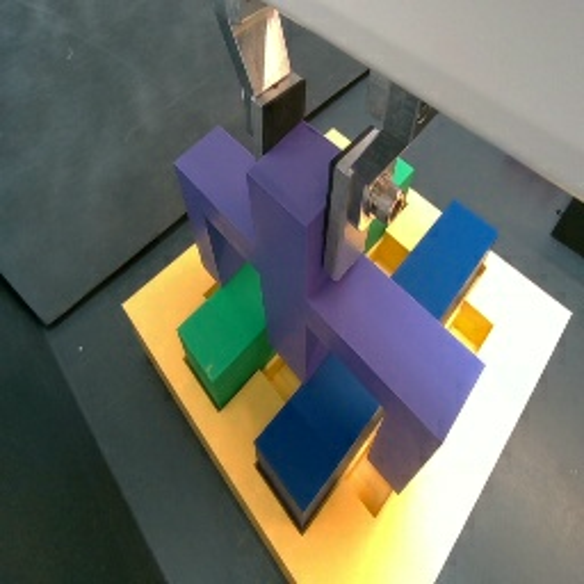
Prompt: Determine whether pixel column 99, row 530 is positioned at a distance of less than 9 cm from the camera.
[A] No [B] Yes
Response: [A]

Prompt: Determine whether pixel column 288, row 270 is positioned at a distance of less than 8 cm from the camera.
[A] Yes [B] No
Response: [B]

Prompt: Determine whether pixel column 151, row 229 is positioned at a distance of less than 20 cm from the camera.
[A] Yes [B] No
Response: [B]

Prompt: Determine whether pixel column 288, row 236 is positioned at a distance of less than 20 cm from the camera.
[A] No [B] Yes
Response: [B]

